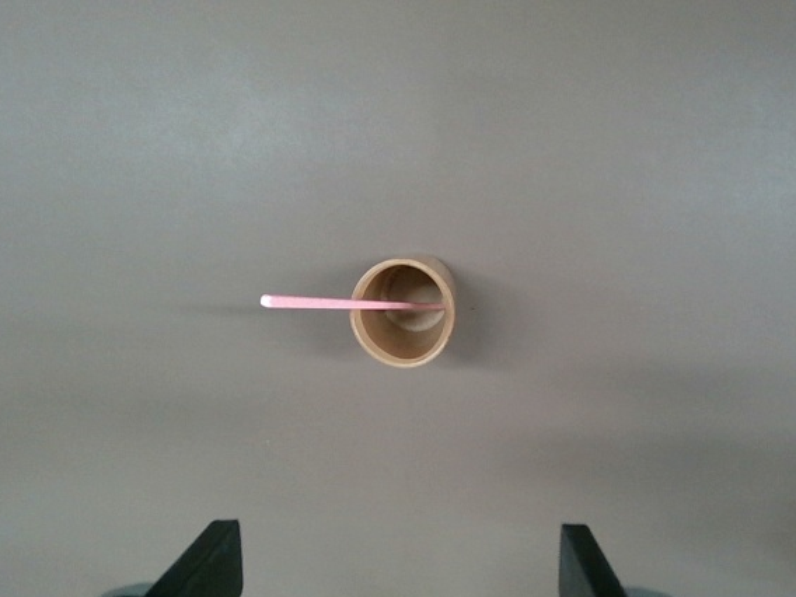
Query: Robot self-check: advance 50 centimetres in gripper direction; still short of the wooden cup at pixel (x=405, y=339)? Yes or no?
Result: no
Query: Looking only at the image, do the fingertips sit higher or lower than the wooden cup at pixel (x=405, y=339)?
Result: lower
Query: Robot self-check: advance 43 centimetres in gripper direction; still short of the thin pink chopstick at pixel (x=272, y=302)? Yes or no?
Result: no
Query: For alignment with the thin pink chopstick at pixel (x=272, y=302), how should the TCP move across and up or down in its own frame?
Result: 10.8 centimetres to the left, then 5.9 centimetres up
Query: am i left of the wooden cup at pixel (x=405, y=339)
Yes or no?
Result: no
